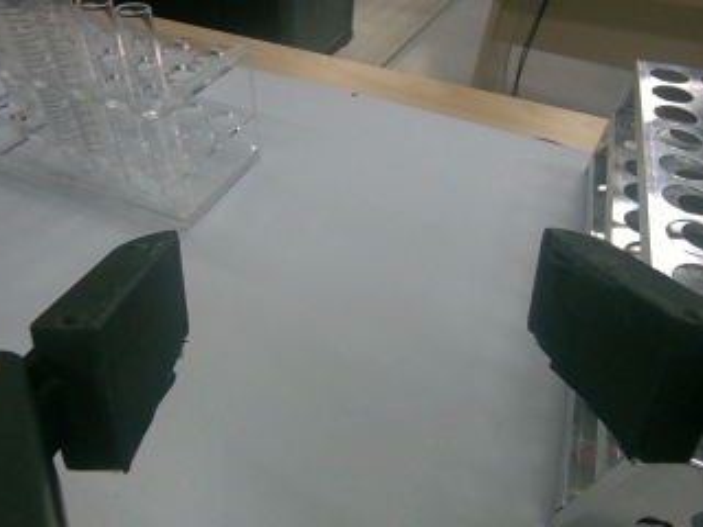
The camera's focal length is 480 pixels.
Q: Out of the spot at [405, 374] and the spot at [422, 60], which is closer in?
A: spot at [405, 374]
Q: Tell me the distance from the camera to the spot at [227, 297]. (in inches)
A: 9.0
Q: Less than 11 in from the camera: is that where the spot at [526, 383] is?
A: Yes
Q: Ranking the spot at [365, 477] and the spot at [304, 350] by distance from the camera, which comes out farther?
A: spot at [304, 350]
